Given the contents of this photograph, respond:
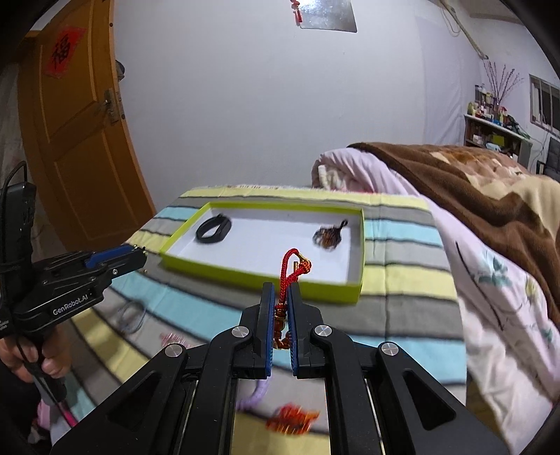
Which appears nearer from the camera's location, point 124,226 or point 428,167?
point 428,167

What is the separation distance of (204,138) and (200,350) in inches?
52.23

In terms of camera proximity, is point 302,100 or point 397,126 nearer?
point 302,100

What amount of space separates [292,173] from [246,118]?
1.544 ft

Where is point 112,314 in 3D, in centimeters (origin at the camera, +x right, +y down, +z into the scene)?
(-24.5, 11.7, 23.2)

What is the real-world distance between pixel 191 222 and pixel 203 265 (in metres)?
0.131

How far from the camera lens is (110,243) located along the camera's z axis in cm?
109.4

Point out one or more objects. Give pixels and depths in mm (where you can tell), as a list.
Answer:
- pink clip (173, 338): 205 mm
- grey-blue tie (131, 317)
- lilac coil (256, 396): 147 mm
- red cord bracelet (292, 268)
- black band (214, 228)
- wooden door (81, 147)

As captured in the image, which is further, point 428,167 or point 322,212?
point 428,167

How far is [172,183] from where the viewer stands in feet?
4.195

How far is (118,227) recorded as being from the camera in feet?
3.391

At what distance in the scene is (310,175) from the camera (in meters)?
1.426

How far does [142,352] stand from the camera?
0.187 meters

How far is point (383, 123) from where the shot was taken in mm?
1265

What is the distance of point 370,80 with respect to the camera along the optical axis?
1.071m

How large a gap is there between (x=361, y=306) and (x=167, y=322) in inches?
8.95

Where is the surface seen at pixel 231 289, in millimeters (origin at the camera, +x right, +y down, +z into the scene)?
(-59, 67, 259)

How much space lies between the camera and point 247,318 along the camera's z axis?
88 mm
